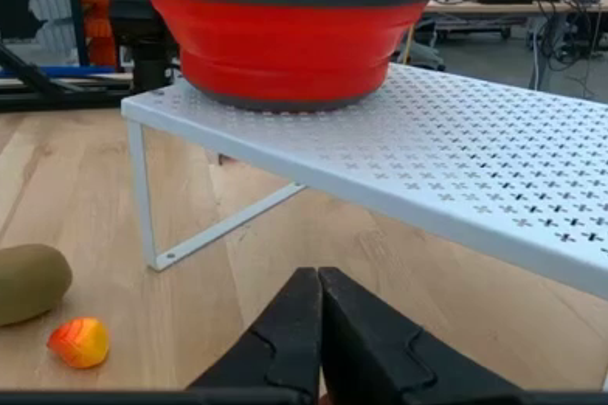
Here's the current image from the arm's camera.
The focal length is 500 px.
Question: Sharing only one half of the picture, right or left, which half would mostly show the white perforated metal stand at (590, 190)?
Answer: right

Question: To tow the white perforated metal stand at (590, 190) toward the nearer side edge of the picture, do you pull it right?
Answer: yes

